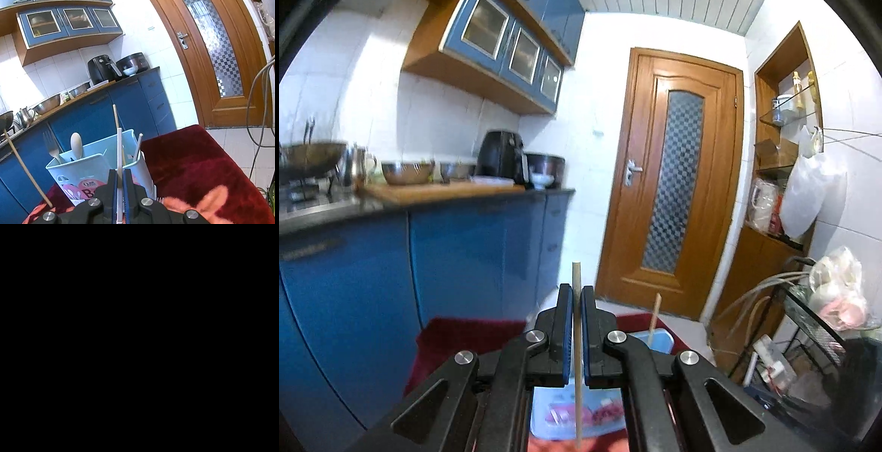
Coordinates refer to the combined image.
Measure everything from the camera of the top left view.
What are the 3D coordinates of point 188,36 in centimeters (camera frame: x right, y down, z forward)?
(51.2, -75.4, 125.5)

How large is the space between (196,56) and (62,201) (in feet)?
4.95

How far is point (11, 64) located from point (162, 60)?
149.3cm

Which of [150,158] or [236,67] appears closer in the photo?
[150,158]

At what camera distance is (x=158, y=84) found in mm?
1567

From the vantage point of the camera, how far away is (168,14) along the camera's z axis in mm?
1248

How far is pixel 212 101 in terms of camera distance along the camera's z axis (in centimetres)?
139.2

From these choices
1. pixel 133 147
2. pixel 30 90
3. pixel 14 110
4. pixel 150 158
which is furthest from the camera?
pixel 30 90

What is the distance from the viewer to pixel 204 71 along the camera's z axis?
133.0 centimetres

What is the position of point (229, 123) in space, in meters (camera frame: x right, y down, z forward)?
(0.984, 0.083, 1.342)

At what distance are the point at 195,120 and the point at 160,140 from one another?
1252mm

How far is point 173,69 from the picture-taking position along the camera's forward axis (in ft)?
4.95

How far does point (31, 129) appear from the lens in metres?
0.60

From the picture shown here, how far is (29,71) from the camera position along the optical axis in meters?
1.03

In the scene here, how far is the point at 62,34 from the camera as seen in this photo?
1002 mm

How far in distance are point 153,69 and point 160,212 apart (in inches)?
59.45

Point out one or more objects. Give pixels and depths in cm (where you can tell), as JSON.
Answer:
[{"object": "light blue utensil box", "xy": [98, 168], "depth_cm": 22.4}, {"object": "dark red floral cloth", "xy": [202, 173], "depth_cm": 27.8}, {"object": "white chopstick", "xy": [118, 185]}, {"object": "pale spoon", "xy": [76, 144], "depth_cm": 28.0}, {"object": "fork", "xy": [52, 148], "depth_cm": 28.6}]

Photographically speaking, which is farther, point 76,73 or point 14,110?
point 76,73
